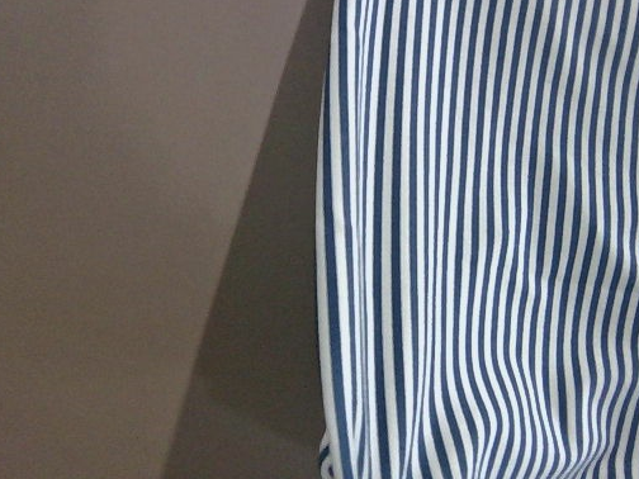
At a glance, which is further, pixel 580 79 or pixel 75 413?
pixel 580 79

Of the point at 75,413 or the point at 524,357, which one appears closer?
the point at 75,413

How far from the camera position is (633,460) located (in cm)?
25.5

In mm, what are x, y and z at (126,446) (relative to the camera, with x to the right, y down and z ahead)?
(-71, 76, 219)

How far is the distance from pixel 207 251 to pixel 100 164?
0.169 feet

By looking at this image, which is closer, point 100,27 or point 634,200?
point 100,27

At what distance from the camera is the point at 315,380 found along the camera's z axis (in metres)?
0.228

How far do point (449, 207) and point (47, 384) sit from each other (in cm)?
16.7

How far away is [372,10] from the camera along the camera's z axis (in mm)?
234

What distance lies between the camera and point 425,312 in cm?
23.1

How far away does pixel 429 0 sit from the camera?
0.239 metres

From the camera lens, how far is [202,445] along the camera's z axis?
0.222 m

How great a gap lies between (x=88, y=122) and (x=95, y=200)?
3.0 cm

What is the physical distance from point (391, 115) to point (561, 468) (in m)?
0.159

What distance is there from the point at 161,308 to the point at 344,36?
126 mm

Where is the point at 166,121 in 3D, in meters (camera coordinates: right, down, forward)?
(-0.058, -0.045, 0.223)

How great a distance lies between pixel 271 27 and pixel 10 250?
13.0 centimetres

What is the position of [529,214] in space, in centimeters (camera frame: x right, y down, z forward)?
(8.8, -1.0, 24.8)

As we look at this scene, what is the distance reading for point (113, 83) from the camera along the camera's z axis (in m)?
0.221

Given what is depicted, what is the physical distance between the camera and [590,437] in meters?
0.251

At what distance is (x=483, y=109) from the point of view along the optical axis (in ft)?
0.803
